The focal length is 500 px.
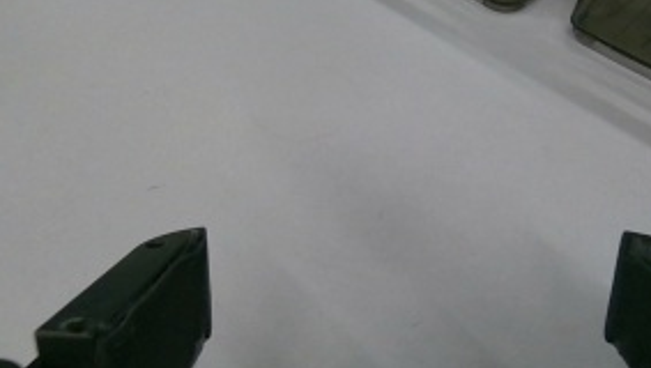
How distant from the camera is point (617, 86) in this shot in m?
0.176

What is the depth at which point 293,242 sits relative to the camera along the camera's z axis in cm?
14.6

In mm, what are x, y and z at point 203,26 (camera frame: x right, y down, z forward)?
(-51, -66, 218)

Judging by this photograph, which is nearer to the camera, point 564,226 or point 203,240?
point 203,240

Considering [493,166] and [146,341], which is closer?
[146,341]

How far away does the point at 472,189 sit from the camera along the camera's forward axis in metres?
0.152

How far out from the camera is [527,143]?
0.162 meters

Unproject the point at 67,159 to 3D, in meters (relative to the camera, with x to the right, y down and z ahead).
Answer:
(-0.087, -0.008, 0.175)

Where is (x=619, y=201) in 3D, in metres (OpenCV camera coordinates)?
(0.089, 0.005, 0.144)

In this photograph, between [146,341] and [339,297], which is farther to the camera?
[339,297]

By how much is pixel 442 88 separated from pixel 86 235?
12.8 centimetres

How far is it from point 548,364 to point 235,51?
0.159 metres

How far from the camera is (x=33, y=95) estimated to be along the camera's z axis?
0.198 metres

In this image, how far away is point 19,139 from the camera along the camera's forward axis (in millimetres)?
184

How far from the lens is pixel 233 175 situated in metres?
0.164

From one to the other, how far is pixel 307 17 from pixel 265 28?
0.060ft

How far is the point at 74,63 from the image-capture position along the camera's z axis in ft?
0.687

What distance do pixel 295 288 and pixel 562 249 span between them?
0.075 m

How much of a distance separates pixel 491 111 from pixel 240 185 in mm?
89

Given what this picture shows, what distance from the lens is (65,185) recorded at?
0.168m

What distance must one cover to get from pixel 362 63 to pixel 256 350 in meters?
0.116

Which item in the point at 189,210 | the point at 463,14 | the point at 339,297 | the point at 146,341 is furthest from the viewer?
the point at 463,14

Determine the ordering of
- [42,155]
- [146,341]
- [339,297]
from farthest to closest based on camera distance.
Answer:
[42,155]
[339,297]
[146,341]
